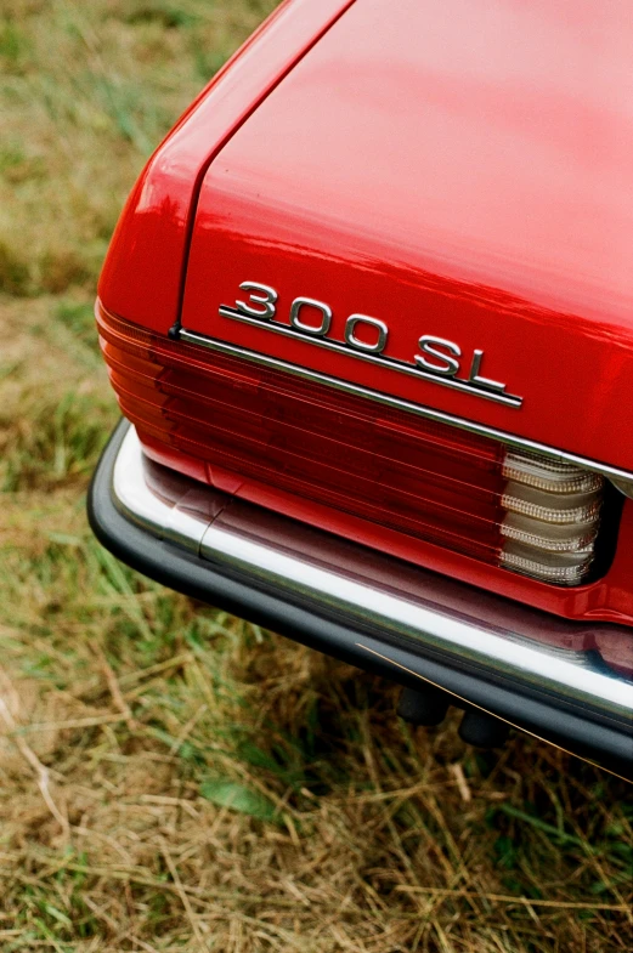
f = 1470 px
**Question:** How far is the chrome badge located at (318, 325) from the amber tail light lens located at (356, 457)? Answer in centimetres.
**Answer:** 11.2

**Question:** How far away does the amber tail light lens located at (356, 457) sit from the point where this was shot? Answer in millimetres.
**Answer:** 1100

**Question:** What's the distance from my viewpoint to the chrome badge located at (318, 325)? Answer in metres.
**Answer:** 1.044

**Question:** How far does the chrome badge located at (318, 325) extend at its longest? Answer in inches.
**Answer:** 8.7

